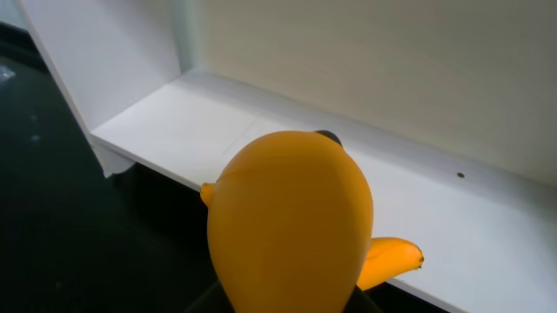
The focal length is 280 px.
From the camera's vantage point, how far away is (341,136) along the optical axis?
1.189 ft

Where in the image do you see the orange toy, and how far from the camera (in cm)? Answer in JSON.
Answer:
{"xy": [291, 218], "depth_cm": 6.9}

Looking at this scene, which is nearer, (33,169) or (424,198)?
(424,198)

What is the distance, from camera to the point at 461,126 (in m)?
0.320

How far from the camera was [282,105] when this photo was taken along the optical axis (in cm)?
40.9

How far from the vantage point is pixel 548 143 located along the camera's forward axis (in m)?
0.289

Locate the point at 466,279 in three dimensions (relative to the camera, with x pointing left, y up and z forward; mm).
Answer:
(-162, -102, 232)

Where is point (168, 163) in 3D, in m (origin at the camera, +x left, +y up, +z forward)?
(0.117, -0.007, 0.317)

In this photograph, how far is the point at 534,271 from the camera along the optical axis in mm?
240

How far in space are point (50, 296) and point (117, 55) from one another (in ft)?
0.906

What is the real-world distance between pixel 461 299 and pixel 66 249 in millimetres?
410

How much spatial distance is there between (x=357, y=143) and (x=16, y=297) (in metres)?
0.410

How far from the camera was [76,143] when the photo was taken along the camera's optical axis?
471mm

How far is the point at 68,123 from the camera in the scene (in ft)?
1.670

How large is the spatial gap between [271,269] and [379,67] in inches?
12.40

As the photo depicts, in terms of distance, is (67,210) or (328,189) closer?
(328,189)

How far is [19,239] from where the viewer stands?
1.111 ft
